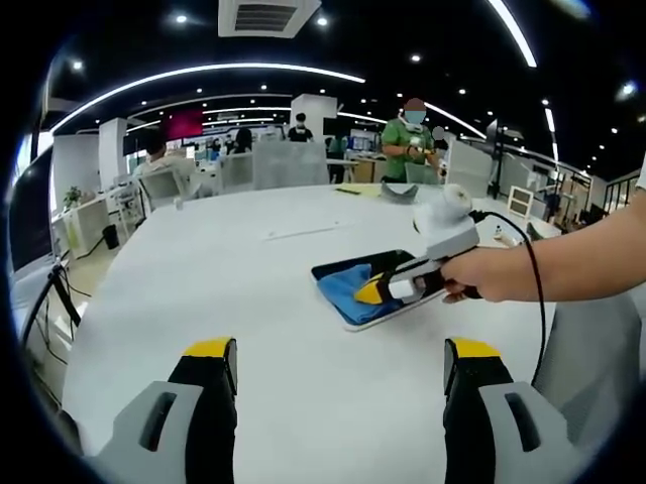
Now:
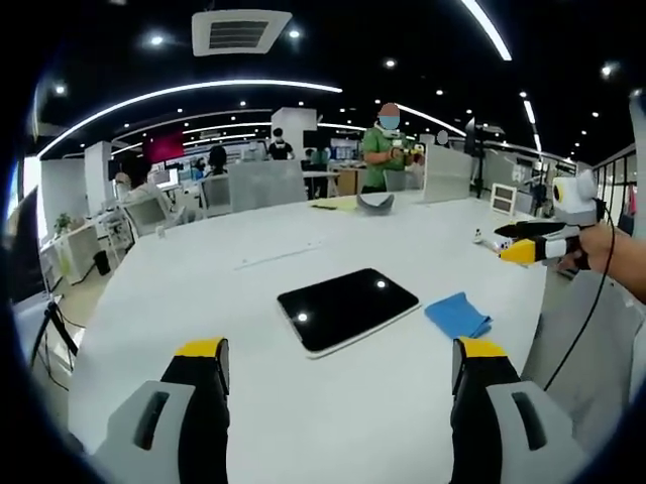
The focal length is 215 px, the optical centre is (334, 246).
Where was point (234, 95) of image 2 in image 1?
[256, 78]
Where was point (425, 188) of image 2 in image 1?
[446, 182]
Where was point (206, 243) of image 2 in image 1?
[227, 216]
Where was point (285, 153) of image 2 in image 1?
[304, 139]
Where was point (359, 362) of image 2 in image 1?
[395, 338]
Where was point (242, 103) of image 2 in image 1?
[263, 87]
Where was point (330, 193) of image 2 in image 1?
[346, 181]
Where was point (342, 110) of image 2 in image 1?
[363, 101]
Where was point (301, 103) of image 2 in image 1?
[322, 90]
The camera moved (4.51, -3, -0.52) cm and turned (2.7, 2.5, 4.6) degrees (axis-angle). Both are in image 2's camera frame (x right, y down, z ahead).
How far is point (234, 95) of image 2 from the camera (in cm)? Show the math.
Match in image 1: (256, 78)
Lens distortion: too large to triangulate
Depth by eye ~ 383.1 cm
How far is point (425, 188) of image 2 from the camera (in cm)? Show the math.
Match in image 1: (446, 182)
Lens distortion: too large to triangulate
Depth by eye ~ 113.9 cm
